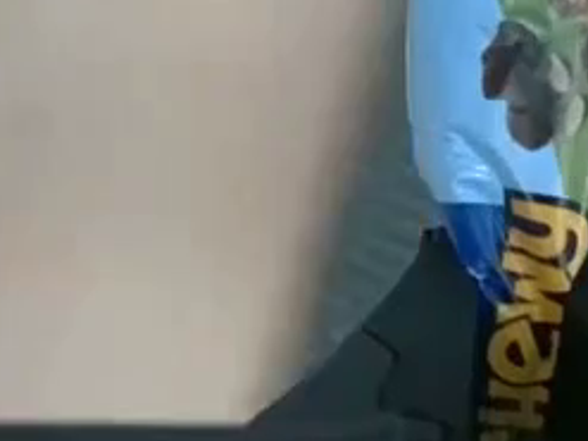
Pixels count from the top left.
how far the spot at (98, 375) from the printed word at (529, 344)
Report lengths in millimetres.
95 mm
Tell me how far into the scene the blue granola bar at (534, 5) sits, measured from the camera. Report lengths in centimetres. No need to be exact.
8 cm
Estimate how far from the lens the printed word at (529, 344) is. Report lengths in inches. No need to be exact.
3 in
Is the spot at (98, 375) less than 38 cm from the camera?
yes
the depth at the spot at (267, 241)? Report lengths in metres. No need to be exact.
0.15 m
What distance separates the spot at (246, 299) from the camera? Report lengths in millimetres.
151 mm
